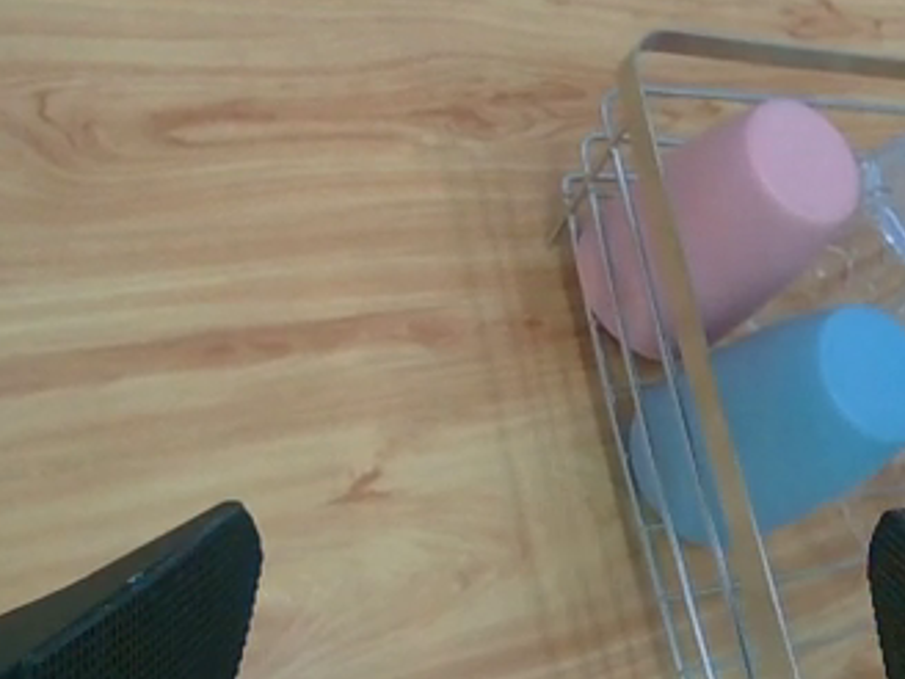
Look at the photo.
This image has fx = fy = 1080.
Does the end effector need a leftward or rightward shift to align with the pink cup at 762,191?
right
is the gripper right of the blue cup at 823,390
no
How far forward until the jaws are level with the blue cup at 823,390? No need to be exact. Spell it out.
sixteen centimetres
What's the along-axis gap between the gripper tips and the pink cup at 762,191? No need to be exact. Spell it out.
twenty-two centimetres
